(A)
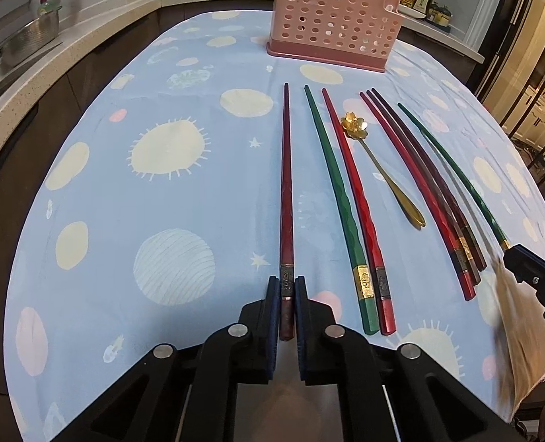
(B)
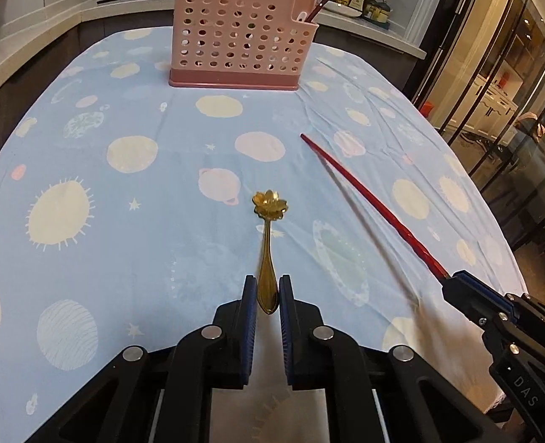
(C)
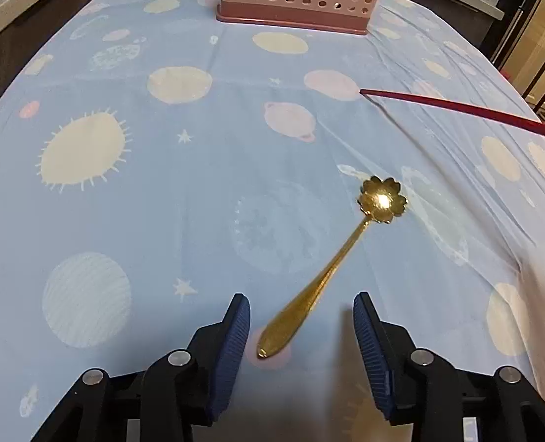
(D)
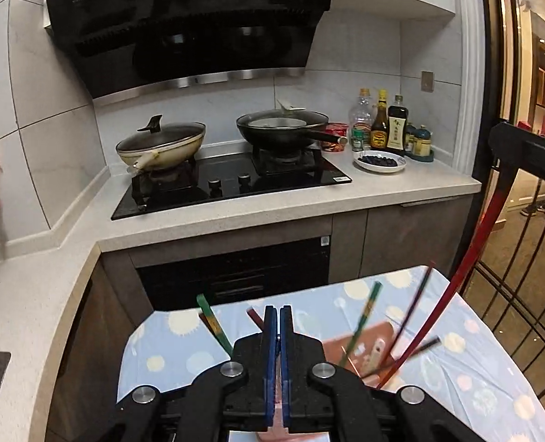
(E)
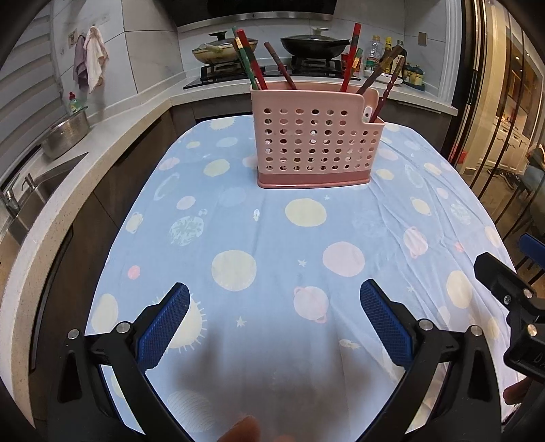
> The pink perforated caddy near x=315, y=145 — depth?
258 mm.
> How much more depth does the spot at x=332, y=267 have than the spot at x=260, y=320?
34 mm.
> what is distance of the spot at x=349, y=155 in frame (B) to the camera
270 mm.
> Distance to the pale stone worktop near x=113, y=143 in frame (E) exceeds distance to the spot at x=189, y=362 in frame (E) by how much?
223 mm.
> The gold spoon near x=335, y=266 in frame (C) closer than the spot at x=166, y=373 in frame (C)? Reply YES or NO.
NO.
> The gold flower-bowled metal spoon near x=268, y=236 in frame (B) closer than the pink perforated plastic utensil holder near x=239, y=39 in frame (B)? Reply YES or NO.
YES.
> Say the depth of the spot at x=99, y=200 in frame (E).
352 mm.
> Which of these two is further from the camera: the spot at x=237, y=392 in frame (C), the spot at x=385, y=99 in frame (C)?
The spot at x=385, y=99 in frame (C).
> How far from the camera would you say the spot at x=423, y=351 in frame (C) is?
76 mm.
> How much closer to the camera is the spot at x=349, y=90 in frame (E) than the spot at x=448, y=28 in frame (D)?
536 mm.
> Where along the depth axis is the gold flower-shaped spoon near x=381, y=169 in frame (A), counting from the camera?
180 mm.
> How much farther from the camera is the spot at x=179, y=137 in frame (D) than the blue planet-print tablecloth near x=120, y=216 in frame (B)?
677 mm.
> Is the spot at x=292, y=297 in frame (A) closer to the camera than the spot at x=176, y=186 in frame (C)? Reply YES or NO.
YES.
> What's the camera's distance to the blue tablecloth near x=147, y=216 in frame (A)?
142 mm.
